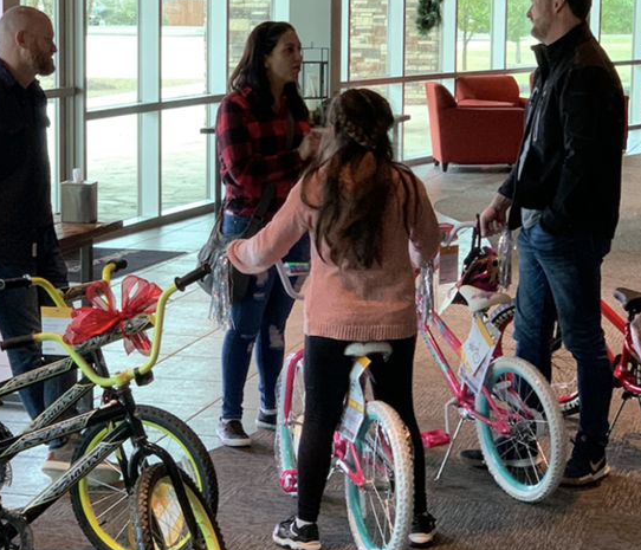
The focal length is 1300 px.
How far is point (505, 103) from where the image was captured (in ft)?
44.3

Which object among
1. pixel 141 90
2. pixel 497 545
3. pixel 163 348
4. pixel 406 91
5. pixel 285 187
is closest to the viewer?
pixel 497 545

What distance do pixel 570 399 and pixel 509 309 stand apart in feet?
1.49

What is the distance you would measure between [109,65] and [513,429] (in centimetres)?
602

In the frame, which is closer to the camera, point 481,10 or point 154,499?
point 154,499

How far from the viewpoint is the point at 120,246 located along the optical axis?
29.2 ft

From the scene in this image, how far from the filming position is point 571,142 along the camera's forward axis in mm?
3806

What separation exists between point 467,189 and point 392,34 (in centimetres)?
242

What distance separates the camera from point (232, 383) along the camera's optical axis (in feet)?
14.6

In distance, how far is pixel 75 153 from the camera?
890cm

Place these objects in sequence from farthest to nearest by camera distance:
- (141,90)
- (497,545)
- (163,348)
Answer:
(141,90) → (163,348) → (497,545)

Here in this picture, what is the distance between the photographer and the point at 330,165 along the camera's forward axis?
327 cm

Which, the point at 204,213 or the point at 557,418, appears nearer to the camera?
the point at 557,418

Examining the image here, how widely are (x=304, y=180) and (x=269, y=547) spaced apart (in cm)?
104

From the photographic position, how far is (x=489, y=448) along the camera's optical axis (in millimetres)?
4097

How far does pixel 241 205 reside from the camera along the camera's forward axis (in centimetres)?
430

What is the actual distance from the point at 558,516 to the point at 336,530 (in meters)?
0.68

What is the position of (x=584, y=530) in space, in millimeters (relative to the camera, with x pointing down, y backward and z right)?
(737, -3754, 763)

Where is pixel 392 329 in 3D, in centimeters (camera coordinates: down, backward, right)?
(14, -333, 18)

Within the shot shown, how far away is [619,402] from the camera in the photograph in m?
5.10

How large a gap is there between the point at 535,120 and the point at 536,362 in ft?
2.58

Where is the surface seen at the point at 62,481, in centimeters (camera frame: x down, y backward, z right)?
(49, -308, -61)

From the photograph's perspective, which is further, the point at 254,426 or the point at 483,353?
the point at 254,426
